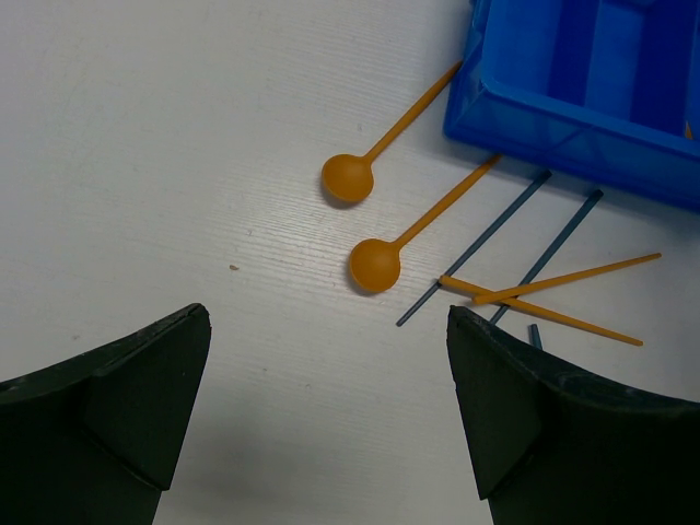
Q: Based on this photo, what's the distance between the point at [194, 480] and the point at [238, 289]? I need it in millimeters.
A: Around 140 mm, point to point.
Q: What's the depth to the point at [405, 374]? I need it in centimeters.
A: It's about 33.3 cm away.
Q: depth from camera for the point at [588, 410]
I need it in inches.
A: Estimated at 2.5 in.
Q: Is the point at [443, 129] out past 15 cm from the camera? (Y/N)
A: Y.
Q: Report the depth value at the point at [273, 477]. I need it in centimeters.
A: It's 31.1 cm away.
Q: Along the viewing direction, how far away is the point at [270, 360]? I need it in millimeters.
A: I'd say 321 mm.
